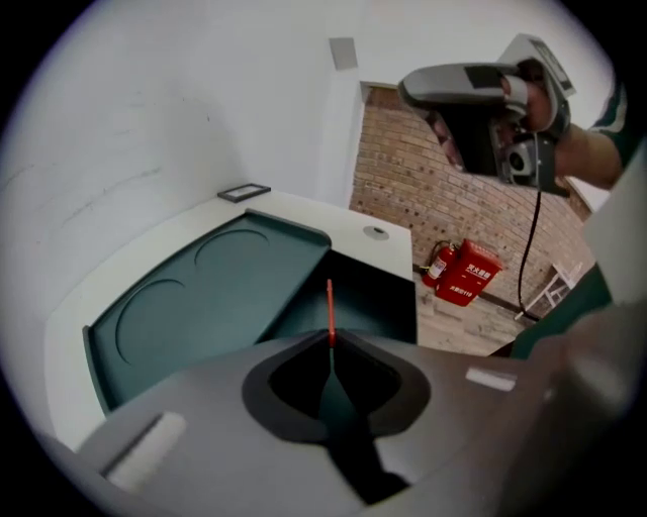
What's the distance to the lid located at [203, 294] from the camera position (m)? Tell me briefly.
0.10 m from the camera.
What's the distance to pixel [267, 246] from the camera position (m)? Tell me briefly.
0.16 m from the camera.
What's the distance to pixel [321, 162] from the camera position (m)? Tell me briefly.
0.93 m from the camera.
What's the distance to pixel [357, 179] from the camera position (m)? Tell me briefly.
1.11 m from the camera.
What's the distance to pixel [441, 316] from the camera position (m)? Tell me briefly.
0.95 m from the camera.
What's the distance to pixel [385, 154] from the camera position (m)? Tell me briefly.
0.93 m from the camera.
